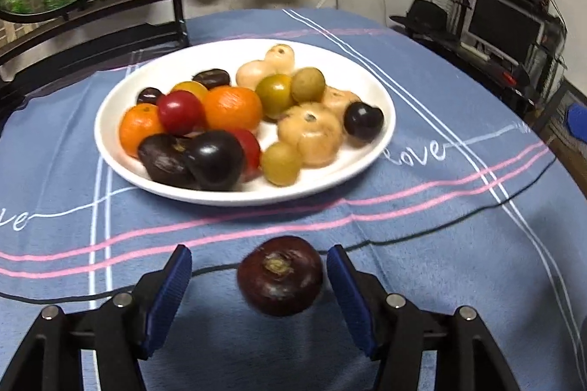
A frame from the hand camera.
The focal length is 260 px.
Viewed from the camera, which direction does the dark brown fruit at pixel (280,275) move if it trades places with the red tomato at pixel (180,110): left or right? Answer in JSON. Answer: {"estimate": "left"}
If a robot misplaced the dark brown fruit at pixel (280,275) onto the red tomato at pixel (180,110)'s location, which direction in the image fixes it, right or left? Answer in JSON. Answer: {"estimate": "right"}
